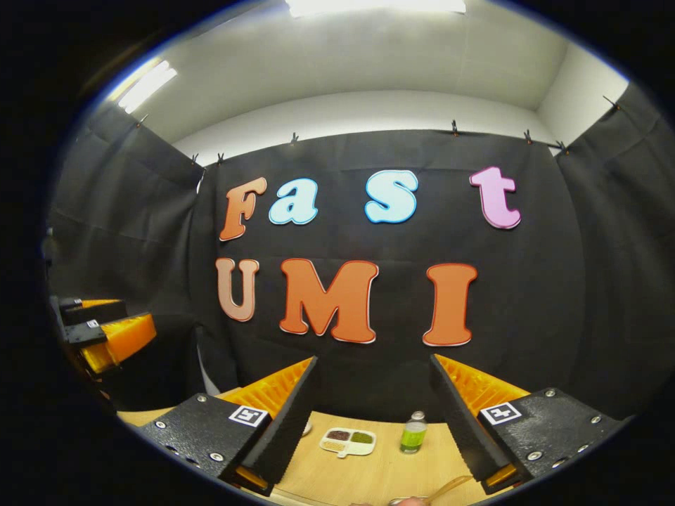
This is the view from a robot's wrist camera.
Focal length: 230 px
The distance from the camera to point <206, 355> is 79.7 cm.
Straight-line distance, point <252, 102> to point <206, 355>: 226.2 cm.
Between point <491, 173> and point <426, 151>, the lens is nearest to point <491, 173>.
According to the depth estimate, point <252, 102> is 157.2 cm from the camera.
